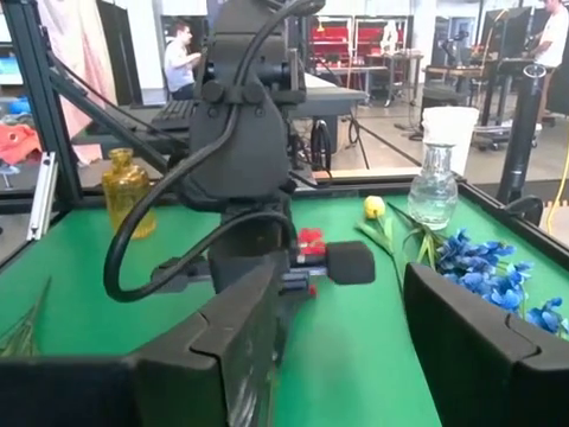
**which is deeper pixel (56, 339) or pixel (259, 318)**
pixel (56, 339)

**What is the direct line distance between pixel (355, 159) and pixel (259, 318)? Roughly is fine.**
396 centimeters

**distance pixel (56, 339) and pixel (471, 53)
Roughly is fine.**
498 centimeters

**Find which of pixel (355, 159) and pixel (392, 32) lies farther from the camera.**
pixel (392, 32)

